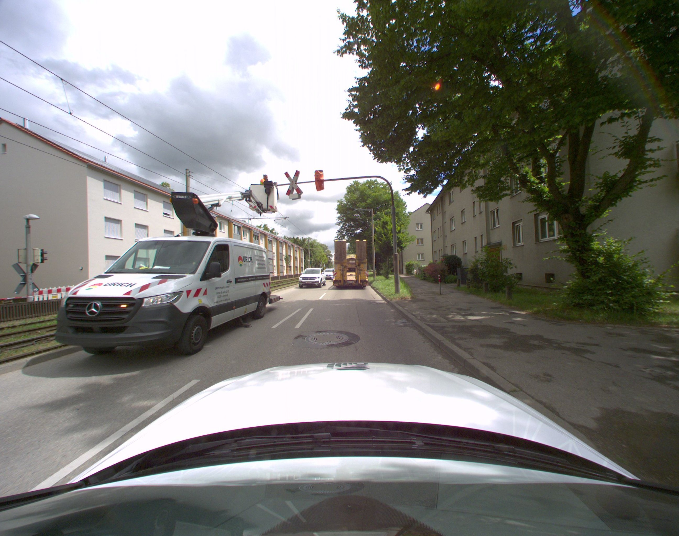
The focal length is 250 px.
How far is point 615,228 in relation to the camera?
26.9 ft

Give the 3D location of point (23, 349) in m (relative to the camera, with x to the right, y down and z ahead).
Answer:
(-7.15, 1.83, 5.66)

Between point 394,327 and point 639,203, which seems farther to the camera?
point 639,203

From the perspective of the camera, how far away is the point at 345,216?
4277 centimetres

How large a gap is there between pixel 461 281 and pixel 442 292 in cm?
567

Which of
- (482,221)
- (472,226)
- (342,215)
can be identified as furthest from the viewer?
(342,215)

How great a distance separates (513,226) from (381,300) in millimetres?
8179

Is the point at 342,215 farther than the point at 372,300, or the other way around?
the point at 342,215

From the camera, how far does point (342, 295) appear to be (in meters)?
14.3

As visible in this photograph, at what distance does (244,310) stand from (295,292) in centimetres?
955

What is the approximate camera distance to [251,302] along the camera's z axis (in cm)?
694

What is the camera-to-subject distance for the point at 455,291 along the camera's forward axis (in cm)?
1261

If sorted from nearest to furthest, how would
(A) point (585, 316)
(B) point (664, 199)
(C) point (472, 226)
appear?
1. (A) point (585, 316)
2. (B) point (664, 199)
3. (C) point (472, 226)

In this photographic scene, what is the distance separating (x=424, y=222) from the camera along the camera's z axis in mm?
43861

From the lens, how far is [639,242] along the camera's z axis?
8065mm

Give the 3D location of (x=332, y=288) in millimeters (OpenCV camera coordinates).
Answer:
(-879, 1601, 18534)

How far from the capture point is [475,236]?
18698 mm

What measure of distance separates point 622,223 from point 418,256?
120 feet

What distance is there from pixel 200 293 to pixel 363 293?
11090 millimetres

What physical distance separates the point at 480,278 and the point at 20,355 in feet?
47.2

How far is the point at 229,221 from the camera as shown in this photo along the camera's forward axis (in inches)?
1336

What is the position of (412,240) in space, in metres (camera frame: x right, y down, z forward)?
(10.47, -4.02, 39.13)
